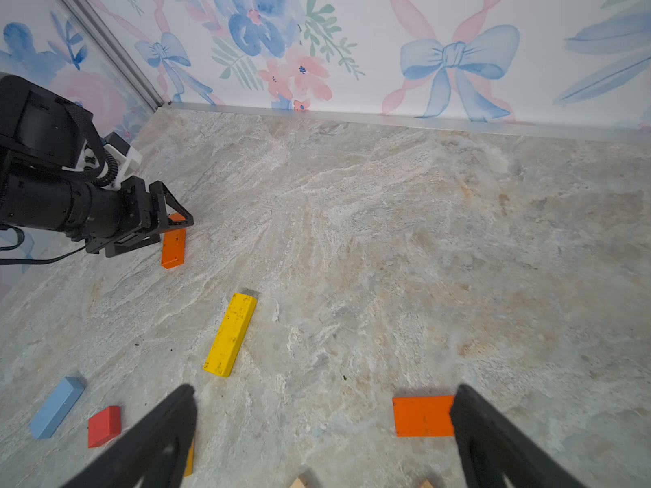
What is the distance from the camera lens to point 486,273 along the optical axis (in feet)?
0.997

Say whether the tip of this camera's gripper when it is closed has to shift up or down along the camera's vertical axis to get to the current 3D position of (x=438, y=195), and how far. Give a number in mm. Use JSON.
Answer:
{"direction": "up", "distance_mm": 111}

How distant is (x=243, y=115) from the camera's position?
21.94 inches

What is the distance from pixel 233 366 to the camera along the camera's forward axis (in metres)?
0.327

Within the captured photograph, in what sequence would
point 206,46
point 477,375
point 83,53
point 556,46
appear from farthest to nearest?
point 83,53 → point 206,46 → point 556,46 → point 477,375

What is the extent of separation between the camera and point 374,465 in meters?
0.252

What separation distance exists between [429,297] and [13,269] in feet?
2.481

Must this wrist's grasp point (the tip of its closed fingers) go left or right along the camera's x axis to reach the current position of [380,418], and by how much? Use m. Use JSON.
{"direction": "right", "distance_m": 0.053}

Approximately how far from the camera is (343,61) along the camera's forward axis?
43.6 cm

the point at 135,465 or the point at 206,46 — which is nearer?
the point at 135,465

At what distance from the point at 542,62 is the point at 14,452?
2.639 ft

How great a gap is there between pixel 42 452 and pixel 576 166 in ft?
2.407

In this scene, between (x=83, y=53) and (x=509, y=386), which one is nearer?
(x=509, y=386)

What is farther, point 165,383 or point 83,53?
point 83,53

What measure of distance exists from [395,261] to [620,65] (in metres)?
0.326

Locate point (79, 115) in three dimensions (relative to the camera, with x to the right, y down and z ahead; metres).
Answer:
(-0.241, -0.118, 0.269)

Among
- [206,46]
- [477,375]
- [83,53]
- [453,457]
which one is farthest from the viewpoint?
[83,53]

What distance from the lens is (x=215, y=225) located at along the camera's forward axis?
0.438 metres

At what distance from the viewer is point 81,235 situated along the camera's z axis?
308 millimetres

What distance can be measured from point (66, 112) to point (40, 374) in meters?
0.357

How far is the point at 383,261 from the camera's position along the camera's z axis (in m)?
0.341

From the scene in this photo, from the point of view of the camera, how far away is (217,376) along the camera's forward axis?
0.326 m

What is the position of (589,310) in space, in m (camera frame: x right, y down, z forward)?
(0.257, 0.061, 0.265)

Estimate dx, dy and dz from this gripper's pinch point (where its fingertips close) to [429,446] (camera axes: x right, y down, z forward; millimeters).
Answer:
(94, 122, 154)

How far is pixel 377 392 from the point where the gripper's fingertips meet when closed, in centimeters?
21.0

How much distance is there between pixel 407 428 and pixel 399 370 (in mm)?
49

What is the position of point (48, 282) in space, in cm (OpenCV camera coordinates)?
(-48.0, 6.2, 47.3)
